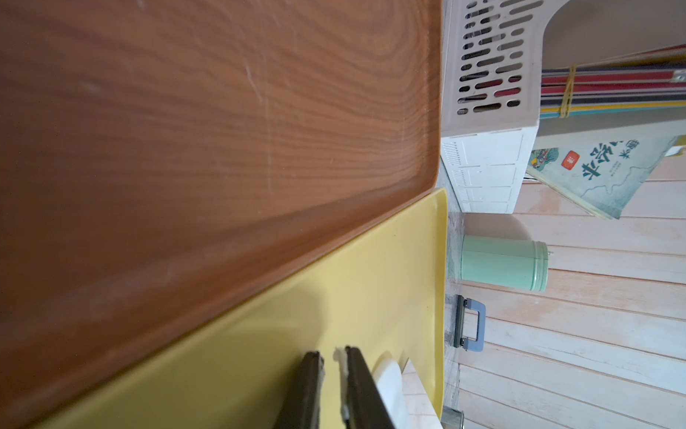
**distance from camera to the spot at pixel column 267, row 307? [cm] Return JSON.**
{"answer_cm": 7.4}

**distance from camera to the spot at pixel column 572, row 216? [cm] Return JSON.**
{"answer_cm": 58.3}

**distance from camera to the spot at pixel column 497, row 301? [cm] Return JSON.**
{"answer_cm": 66.5}

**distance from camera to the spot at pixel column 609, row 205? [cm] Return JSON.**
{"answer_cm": 32.9}

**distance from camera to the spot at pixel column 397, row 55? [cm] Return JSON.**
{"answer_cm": 15.8}

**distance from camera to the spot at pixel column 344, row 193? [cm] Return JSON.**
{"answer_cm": 11.1}

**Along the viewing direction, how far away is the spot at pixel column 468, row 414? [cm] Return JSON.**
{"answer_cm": 71.8}

